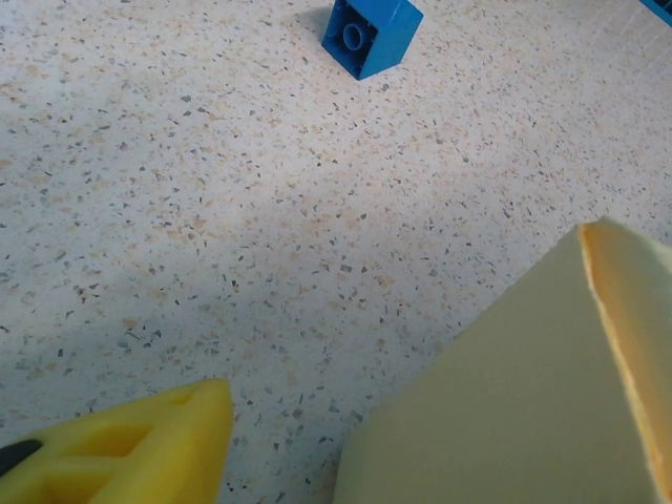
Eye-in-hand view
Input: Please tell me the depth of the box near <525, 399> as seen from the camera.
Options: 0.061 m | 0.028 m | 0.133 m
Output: 0.061 m
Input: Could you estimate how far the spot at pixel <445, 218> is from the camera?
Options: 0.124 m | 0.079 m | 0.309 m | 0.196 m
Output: 0.196 m
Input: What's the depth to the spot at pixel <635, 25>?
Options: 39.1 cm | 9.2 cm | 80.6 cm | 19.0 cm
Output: 39.1 cm
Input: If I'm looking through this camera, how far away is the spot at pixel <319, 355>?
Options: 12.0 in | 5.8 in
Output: 5.8 in
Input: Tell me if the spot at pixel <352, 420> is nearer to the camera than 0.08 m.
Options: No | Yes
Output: No
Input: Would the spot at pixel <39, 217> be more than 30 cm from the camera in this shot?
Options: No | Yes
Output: No
